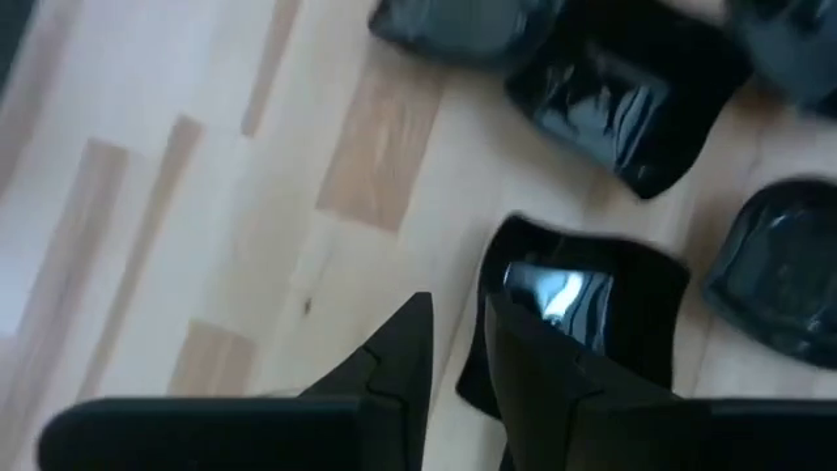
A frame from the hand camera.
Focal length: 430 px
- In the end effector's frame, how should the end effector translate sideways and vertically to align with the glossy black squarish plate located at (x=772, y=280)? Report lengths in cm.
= 15.1 right; 3.0 down
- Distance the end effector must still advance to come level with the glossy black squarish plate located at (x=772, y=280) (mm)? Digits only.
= 78
